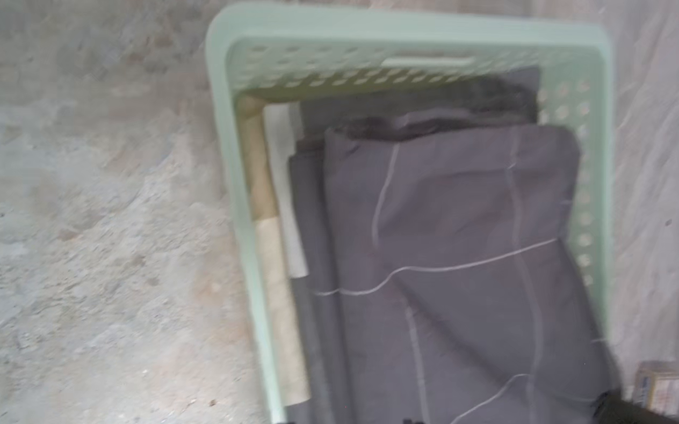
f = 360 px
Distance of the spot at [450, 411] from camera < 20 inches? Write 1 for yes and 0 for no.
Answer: 1
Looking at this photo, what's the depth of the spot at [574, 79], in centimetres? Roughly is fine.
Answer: About 24 centimetres
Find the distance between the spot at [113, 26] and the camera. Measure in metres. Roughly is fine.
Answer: About 0.19 metres
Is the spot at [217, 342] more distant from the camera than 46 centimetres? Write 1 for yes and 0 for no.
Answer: 0
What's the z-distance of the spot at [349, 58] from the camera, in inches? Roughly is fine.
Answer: About 7 inches
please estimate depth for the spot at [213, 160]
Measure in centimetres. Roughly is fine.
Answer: About 21 centimetres
